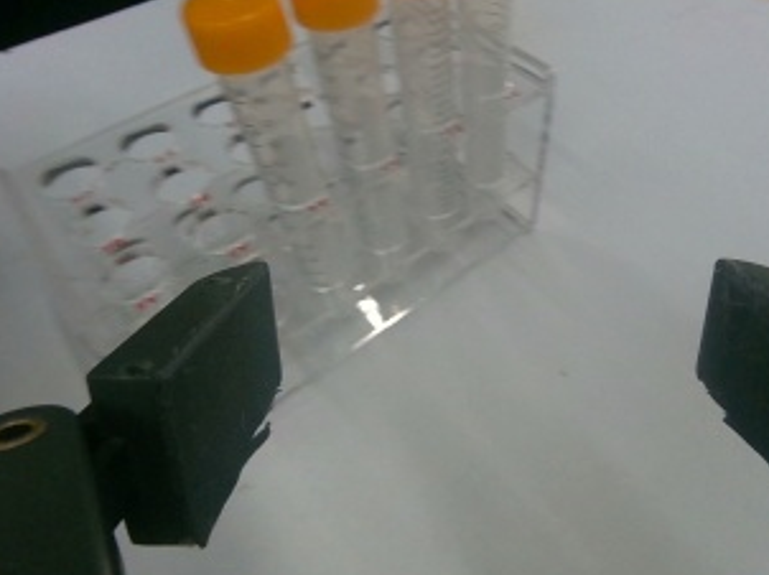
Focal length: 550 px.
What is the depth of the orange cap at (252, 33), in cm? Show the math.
Physical size ≈ 1.9 cm
Edge pixels: (189, 33), (289, 33)
Size in the image = 289 − 189 = 100 px
Depth = focal length × physical size ÷ size in the image = 550 × 1.9 ÷ 100 = 10.4 cm
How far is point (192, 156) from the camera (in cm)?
16.5
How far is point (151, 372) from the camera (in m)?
0.067
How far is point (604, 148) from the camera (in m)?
0.262
